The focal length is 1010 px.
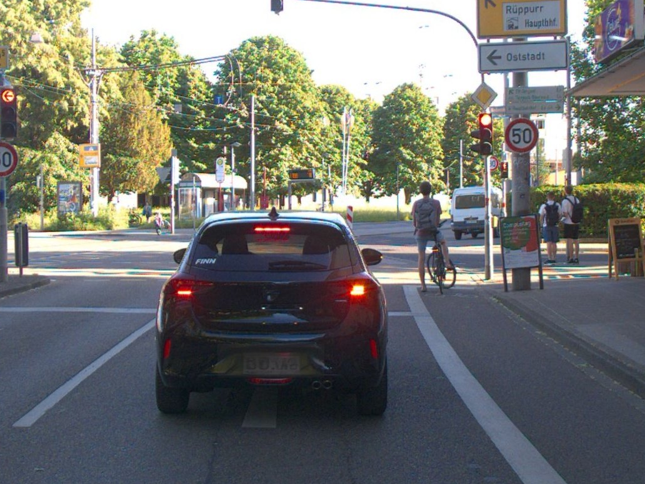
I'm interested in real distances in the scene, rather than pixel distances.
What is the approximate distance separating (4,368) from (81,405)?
2061 millimetres

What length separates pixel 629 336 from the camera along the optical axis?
1069 centimetres

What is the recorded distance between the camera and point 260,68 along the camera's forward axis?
2883 inches

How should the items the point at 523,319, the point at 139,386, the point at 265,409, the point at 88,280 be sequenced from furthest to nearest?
the point at 88,280
the point at 523,319
the point at 139,386
the point at 265,409

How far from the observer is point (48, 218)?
59.3m

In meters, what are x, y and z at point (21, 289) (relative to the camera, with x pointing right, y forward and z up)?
(-5.02, 16.79, -0.75)

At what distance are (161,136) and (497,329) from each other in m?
52.7

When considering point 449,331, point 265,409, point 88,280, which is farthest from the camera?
point 88,280

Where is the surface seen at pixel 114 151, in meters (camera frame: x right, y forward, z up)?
(-13.07, 63.18, 5.41)

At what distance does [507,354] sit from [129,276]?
11.8 m

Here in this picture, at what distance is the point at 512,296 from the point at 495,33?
4.55m

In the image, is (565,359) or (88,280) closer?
(565,359)

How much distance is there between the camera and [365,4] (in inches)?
813

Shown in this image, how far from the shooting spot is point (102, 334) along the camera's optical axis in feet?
38.6

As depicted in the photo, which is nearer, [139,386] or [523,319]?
[139,386]

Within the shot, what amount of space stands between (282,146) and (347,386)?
6982 centimetres

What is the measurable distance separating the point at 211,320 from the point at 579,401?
3072mm

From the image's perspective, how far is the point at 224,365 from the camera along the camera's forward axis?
22.4ft

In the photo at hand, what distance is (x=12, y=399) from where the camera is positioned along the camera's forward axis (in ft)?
26.0

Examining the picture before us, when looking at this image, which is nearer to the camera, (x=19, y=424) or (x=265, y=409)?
(x=19, y=424)

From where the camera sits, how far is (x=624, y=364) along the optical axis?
29.7 feet

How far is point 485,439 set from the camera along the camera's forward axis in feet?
22.4

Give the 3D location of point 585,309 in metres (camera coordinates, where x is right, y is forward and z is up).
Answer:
(3.47, 13.38, -0.85)
